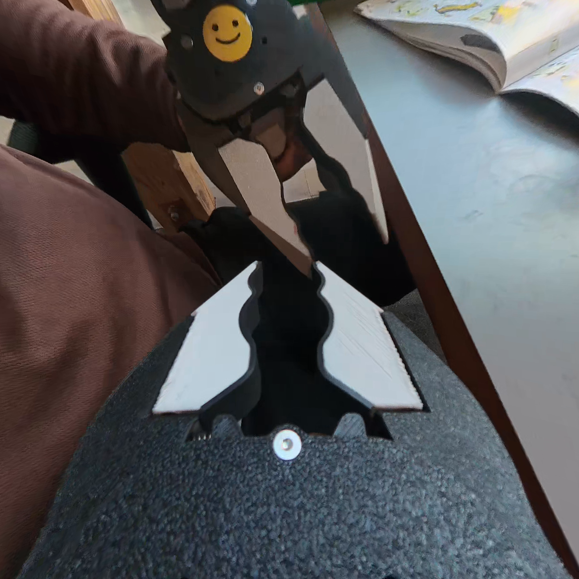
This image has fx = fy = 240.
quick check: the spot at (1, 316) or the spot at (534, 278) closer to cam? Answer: the spot at (1, 316)
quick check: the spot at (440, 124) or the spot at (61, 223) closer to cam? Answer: the spot at (61, 223)
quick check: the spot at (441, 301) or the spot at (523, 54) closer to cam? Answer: the spot at (441, 301)
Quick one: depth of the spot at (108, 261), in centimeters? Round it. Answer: ~16 centimeters
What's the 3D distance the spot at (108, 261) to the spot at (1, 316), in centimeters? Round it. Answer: ~6 centimeters
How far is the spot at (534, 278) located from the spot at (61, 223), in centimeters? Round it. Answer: ~28 centimeters
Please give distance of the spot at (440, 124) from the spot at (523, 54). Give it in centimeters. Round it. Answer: ~8 centimeters
